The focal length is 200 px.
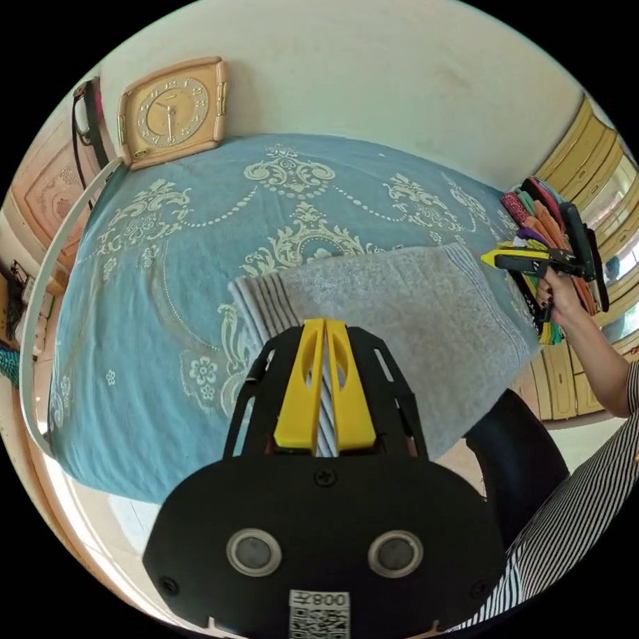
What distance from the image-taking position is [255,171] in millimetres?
315

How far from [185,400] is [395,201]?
0.475 m

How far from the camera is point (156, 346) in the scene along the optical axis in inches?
6.76

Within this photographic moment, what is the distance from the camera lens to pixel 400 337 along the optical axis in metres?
0.204

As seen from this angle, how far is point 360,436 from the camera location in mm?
60

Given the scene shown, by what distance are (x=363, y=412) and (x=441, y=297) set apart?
0.235 meters

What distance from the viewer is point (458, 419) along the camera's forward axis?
0.172 metres

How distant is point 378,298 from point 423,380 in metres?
0.106

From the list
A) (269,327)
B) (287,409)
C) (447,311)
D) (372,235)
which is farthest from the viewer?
(372,235)

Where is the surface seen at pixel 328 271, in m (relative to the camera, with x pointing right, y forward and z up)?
(0.011, 0.228, 0.057)

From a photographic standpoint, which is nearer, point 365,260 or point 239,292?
point 239,292

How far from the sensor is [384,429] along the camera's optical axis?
2.42 inches

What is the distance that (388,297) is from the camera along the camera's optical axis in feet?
0.725

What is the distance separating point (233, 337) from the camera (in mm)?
193

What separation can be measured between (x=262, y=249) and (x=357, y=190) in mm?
241

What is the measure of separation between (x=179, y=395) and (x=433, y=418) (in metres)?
0.265

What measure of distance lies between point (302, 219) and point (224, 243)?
0.120m

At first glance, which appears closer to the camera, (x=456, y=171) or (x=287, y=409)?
(x=287, y=409)

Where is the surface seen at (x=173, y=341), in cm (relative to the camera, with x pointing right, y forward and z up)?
(-15.9, 17.8, -2.3)

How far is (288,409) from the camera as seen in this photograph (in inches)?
2.74

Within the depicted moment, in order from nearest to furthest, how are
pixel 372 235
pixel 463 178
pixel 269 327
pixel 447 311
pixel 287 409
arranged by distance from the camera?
1. pixel 287 409
2. pixel 269 327
3. pixel 447 311
4. pixel 372 235
5. pixel 463 178

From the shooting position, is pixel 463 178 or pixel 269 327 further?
pixel 463 178

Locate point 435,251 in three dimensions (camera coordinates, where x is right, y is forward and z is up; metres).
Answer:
(0.191, 0.279, 0.114)
